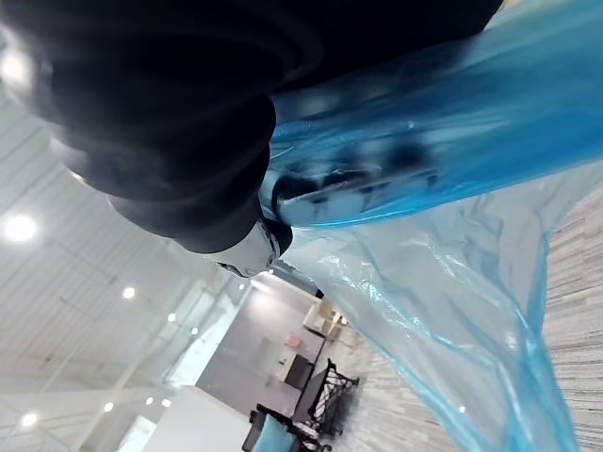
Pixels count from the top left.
What's the distance from my viewpoint to the point at 278,127? Measure in millimeters.
81 millimeters from the camera.
What's the distance from my viewpoint to the point at 518,48? Measure in millimeters.
100 millimeters from the camera.
What's the distance from my viewpoint to the point at 157,17? Measure in millimeters.
37 millimeters from the camera.
What's the distance from my viewpoint to the point at 584,104? Measure in millimeters.
109 millimeters from the camera.
What's the distance from my viewpoint to the point at 548,147? Measure in millimeters.
121 millimeters from the camera.
What's the distance from my viewpoint to the point at 454,66? Measure in millimeters.
103 millimeters from the camera.
